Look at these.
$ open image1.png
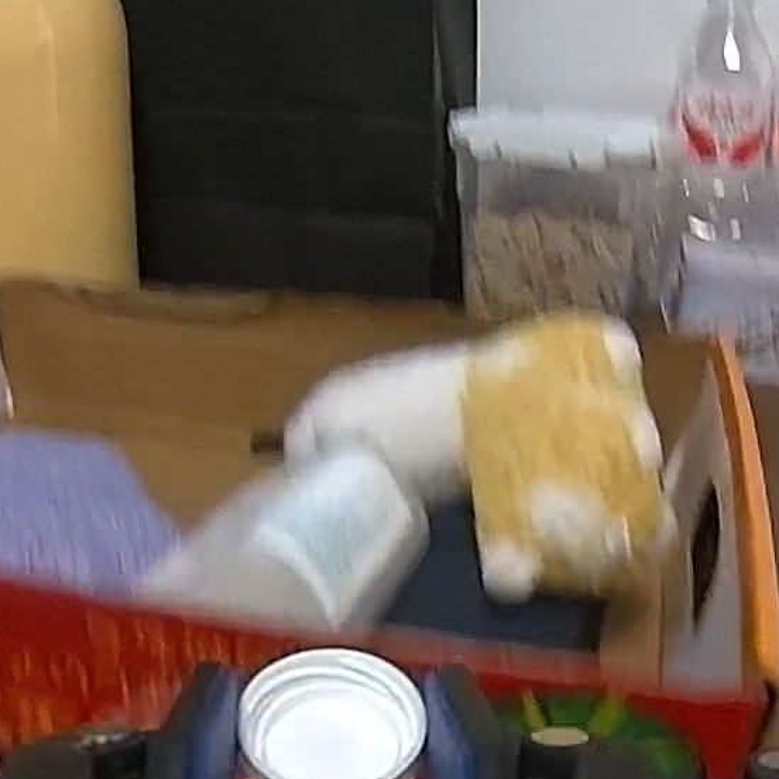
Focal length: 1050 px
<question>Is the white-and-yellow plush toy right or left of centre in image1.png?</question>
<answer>right</answer>
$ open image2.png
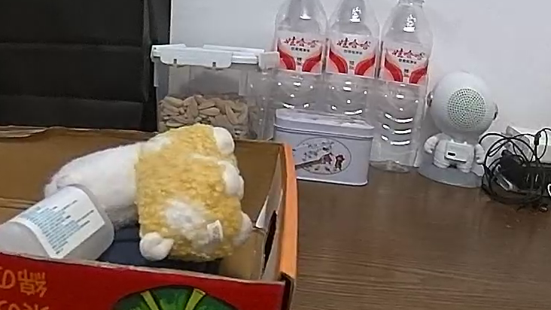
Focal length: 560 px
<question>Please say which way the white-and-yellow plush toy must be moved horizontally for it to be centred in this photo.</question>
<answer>right</answer>
